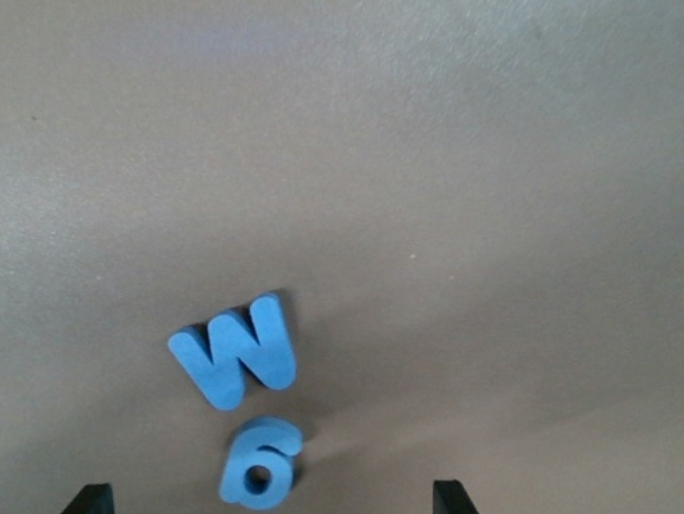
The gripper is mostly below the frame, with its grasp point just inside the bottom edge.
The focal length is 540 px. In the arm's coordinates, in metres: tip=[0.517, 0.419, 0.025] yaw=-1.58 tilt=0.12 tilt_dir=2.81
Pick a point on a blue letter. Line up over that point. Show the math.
Blue letter: at (212, 363)
Going straight down, the gripper lands at: (280, 448)
Gap right in the image ≈ -0.022 m
Gap up in the image ≈ 0.031 m
Image right, in the arm's axes = (cos(yaw), sin(yaw)) = (cos(-1.58), sin(-1.58)) = (-0.009, -1.000)
Image up, in the arm's axes = (-sin(yaw), cos(yaw)) = (1.000, -0.009)
Move = gap right * image right + gap up * image up = -0.022 * (-0.009, -1.000) + 0.031 * (1.000, -0.009) = (0.031, 0.022) m
Goal = tip + move = (0.517, 0.419) + (0.031, 0.022) = (0.548, 0.441) m
Length of the move = sqrt(0.031^2 + 0.022^2) = 0.038 m
Lined up to begin with (within 0.02 m)? 0.038 >= 0.02, so no
